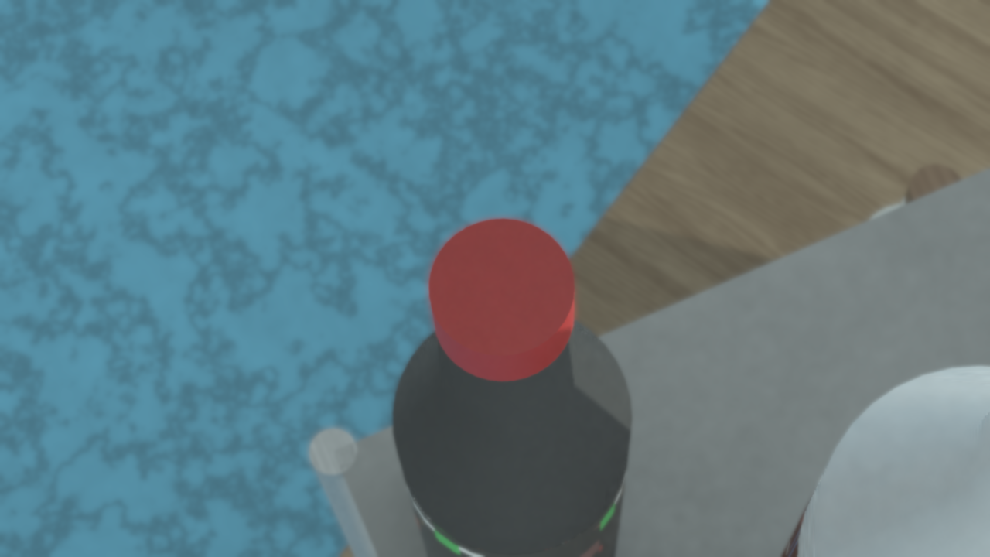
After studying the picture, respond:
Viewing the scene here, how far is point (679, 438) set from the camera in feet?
2.03

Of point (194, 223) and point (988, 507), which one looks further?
point (194, 223)

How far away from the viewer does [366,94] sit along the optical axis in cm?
234.8

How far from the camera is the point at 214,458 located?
219.2cm

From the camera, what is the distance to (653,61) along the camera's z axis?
235.1 centimetres

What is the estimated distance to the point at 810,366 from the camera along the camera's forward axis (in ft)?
2.05

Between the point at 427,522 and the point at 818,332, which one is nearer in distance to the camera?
the point at 427,522

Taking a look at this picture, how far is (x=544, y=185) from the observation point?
2298 millimetres

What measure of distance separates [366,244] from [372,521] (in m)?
1.68

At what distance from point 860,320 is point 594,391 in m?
0.20

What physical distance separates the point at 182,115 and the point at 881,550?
202.1 centimetres

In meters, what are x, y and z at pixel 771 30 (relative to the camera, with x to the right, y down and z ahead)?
(0.196, -0.176, 1.359)

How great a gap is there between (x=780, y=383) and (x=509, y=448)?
203mm

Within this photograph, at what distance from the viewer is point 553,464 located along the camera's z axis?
44.9 centimetres

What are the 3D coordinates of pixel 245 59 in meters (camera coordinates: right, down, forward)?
(-0.308, -0.271, 2.370)

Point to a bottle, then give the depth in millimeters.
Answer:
[511, 406], 419 millimeters

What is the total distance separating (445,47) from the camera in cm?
236.7
